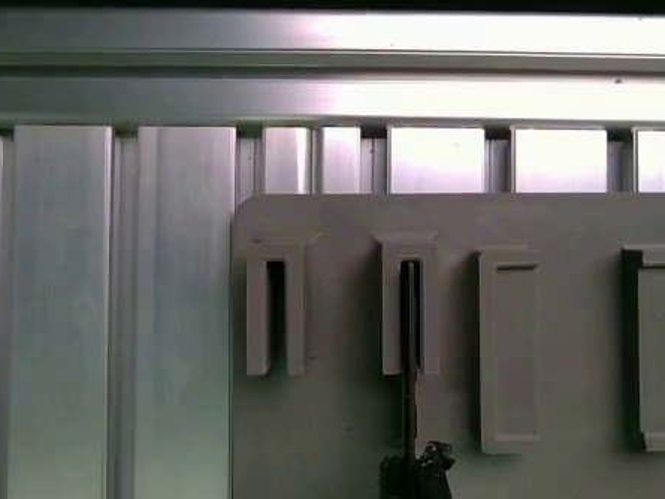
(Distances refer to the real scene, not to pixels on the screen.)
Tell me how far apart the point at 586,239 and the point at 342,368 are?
8.4 cm

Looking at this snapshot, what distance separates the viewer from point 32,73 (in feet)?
0.612

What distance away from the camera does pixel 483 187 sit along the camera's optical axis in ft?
0.603

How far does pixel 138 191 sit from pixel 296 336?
72 mm

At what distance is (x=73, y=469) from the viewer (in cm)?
19.2

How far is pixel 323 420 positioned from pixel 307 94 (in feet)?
0.330

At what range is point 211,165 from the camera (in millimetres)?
186

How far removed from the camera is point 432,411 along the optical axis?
0.181 meters

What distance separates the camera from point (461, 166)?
18.4 centimetres

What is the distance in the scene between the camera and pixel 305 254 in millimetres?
164

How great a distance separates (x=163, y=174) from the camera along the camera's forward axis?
187mm

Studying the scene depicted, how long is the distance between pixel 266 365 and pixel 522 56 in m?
0.122

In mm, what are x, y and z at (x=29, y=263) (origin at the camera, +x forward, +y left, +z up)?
(189, 94, -4)

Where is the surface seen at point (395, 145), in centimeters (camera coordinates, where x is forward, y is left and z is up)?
(18.4, -2.0, 3.3)

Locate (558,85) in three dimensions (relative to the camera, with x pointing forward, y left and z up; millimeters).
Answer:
(183, -72, 52)

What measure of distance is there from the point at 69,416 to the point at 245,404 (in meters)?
0.056

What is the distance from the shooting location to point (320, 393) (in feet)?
0.600

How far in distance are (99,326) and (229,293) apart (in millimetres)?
42
